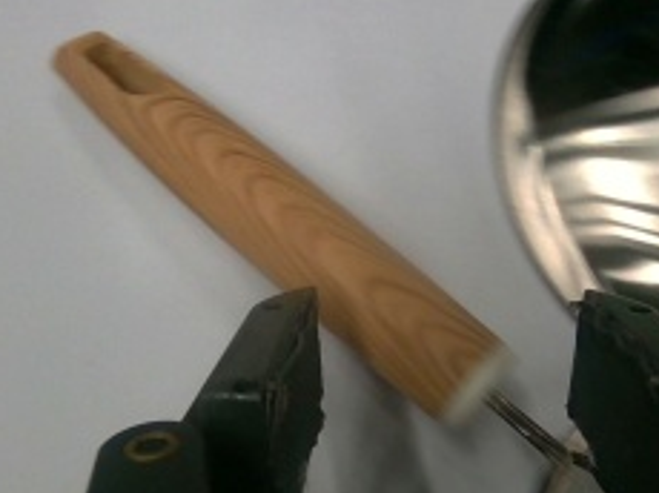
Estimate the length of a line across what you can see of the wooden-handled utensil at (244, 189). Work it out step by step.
Physical size ≈ 15.0 cm
Edge pixels: (70, 40), (557, 458)
Size in pixels = √((557 - 70)² + (458 - 40)²) = 642 px
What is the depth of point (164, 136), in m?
0.137
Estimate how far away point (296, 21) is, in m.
0.162
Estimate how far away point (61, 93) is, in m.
0.152
